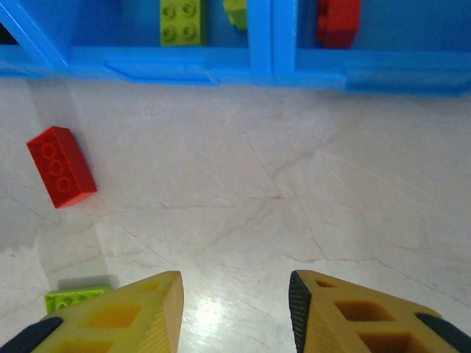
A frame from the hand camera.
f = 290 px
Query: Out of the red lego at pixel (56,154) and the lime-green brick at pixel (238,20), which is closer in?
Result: lime-green brick
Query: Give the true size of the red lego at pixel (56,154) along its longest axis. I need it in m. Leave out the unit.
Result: 0.067
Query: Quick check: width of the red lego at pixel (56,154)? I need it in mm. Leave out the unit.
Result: 38
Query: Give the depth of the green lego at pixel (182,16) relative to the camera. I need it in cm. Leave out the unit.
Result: 21.3
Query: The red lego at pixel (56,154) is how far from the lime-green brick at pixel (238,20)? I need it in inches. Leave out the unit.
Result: 7.2
